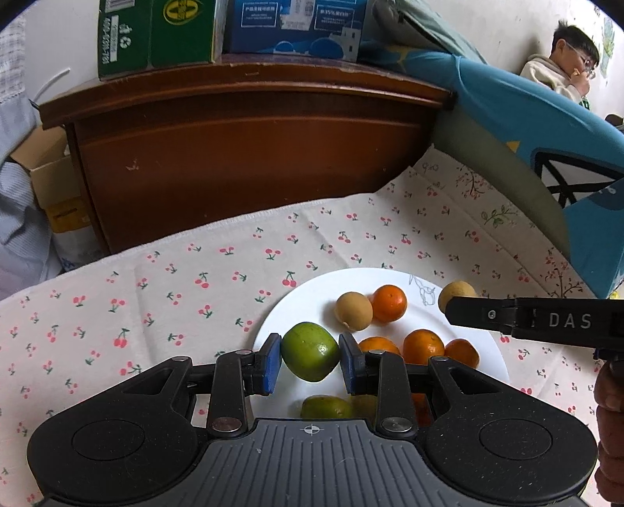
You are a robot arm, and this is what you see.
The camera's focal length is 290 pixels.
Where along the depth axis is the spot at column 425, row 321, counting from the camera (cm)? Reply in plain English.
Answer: I'd say 23.6 cm.
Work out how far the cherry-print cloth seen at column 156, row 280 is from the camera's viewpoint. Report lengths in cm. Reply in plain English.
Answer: 23.3 cm, roughly.
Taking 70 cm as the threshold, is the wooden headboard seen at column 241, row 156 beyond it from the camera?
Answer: no
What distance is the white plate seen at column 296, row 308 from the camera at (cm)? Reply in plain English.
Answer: Maybe 22.2 cm.
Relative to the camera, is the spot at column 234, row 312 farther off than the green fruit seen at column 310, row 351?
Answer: yes
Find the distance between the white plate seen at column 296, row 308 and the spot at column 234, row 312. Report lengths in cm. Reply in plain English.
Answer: Estimated: 5.0 cm.
